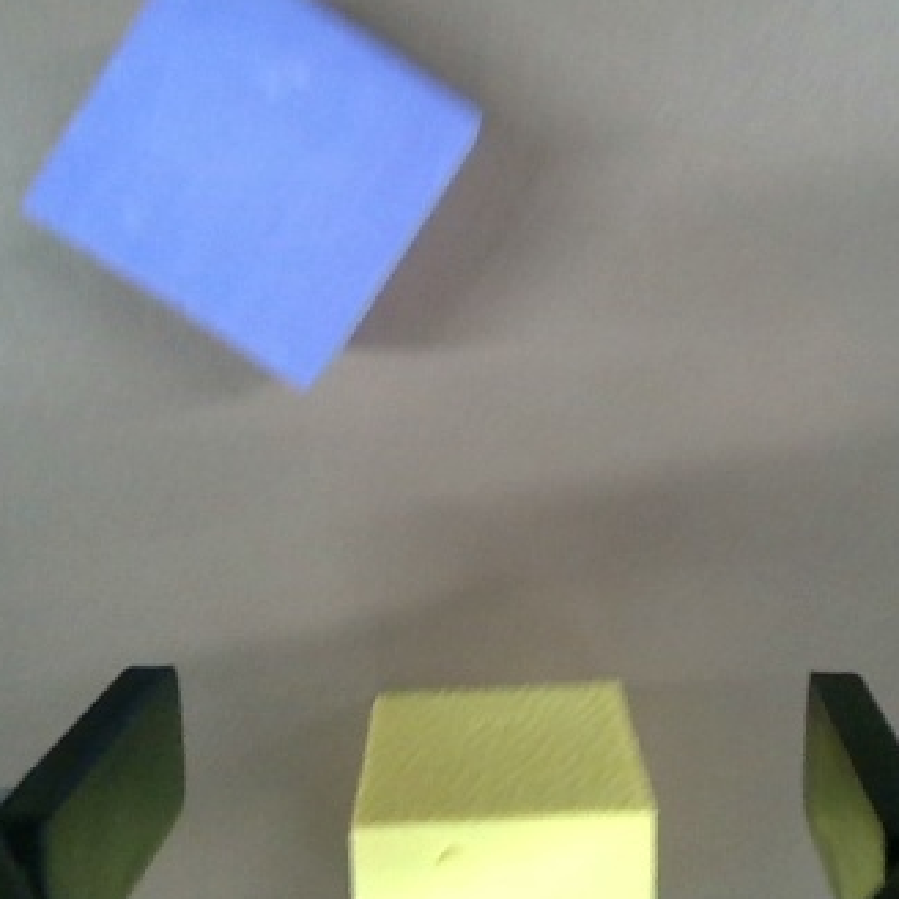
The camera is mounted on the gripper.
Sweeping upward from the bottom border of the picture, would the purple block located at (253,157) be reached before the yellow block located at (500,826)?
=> No.
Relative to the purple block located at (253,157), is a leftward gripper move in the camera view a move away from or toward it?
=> Toward.
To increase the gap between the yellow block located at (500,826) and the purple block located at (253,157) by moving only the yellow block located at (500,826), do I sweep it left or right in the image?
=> Right.
